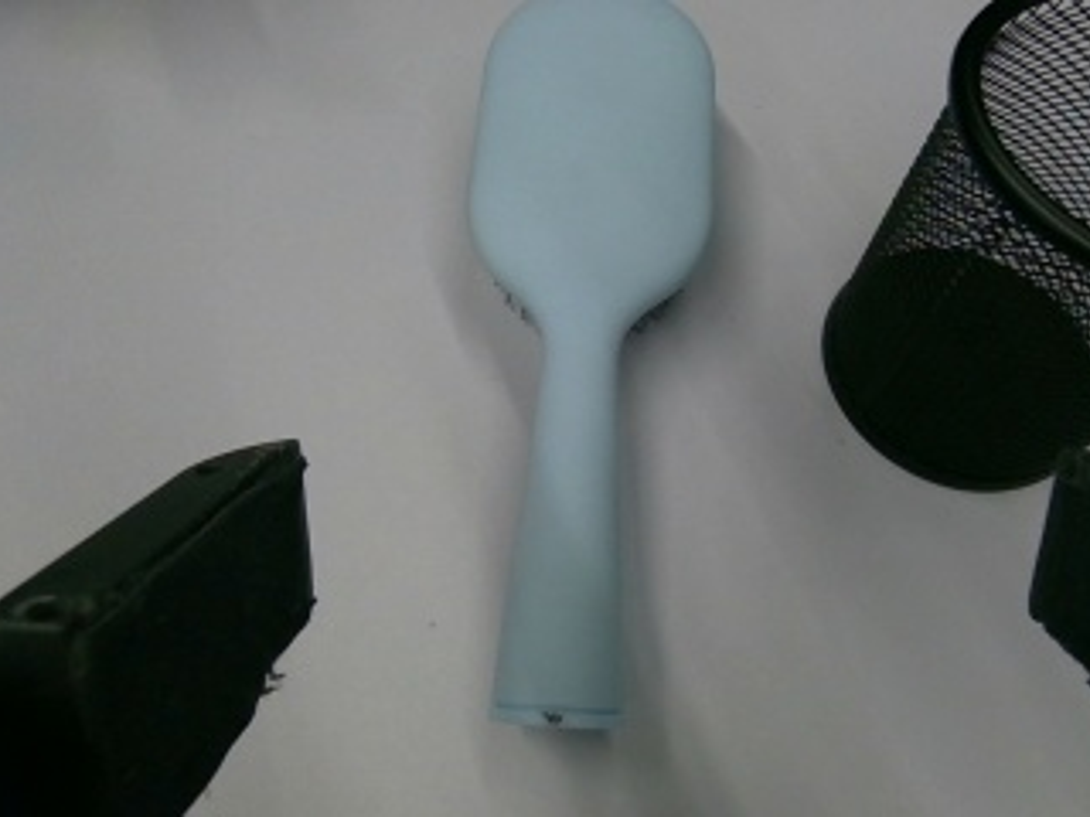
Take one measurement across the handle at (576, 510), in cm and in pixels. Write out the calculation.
True size ≈ 9.7 cm
Endpoints: (555, 723), (595, 327)
Size in pixels = √((595 - 555)² + (723 - 327)²) = 398 px
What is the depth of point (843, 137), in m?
0.270
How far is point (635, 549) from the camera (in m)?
0.202
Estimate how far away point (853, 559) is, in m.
0.202
